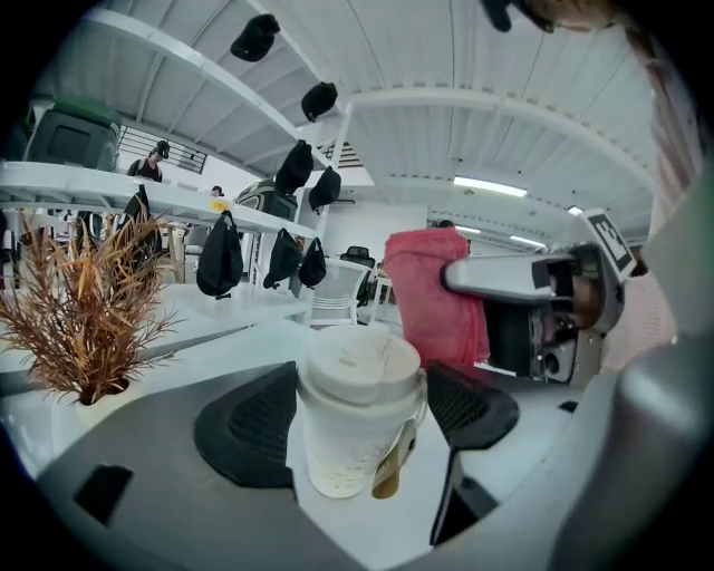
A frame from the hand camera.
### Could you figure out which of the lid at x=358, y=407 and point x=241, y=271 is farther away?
Point x=241, y=271.

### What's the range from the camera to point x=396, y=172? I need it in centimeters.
300.9 cm.

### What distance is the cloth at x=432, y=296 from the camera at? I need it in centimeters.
12.7 cm.

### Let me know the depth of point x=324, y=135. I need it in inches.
129.0 in.

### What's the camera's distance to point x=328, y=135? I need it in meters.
3.275 m.

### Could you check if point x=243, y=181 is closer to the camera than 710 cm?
Yes.

